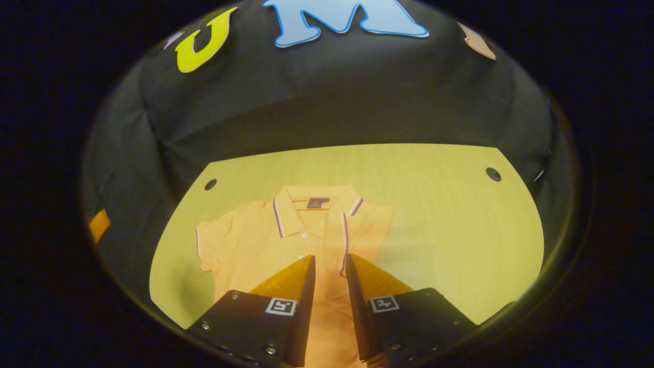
Can you tell me which is farther away, point (460, 249) or point (393, 204)?

Point (393, 204)

So how far away from us is point (360, 224) in this picture?

Approx. 27.5 cm

Find the distance between point (414, 159) and the camera.

Approx. 38.0 cm

What's the depth of point (453, 225) in this frame?

Approx. 22.8 cm

Depth check: which is nearer the camera, point (453, 210) or point (303, 100)?

Point (453, 210)

Determine the distance from point (393, 204) to point (414, 159).

Approx. 17.9 cm

